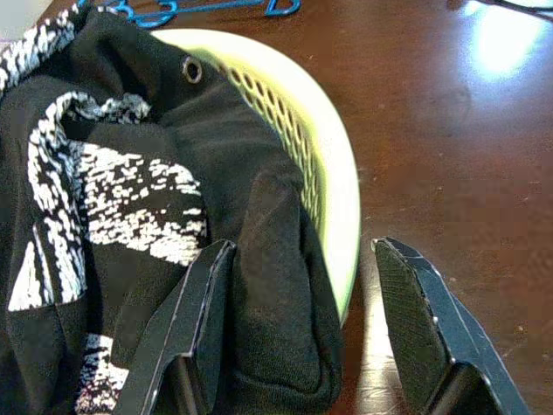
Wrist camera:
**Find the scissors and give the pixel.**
Not in view.

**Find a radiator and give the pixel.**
Radiator not found.

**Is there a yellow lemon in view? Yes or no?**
No.

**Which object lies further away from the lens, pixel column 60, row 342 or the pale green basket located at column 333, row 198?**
The pale green basket located at column 333, row 198.

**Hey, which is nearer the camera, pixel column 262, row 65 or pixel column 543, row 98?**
Pixel column 262, row 65.

